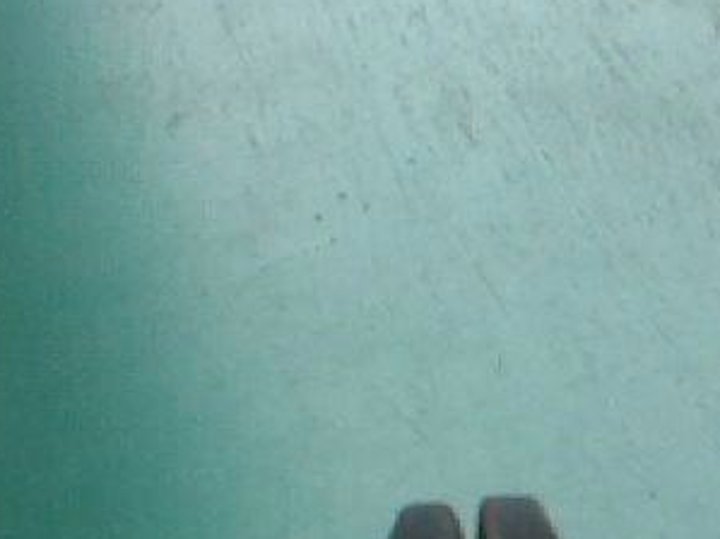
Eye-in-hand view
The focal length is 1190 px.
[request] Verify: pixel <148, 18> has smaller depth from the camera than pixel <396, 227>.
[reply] no
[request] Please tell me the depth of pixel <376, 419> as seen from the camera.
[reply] ~13.3 inches
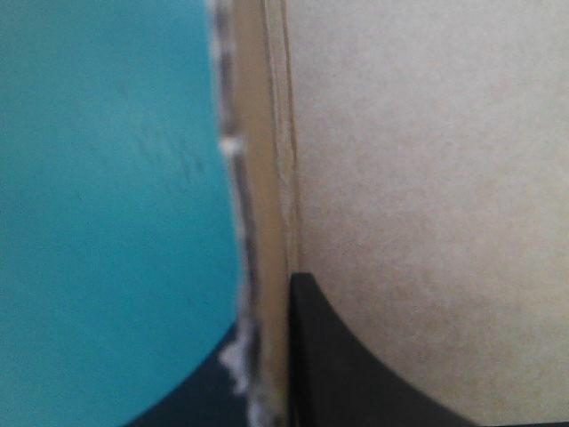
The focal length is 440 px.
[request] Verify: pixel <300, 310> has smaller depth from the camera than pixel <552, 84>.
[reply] yes
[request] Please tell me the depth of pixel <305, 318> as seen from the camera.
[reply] ~3.6 inches
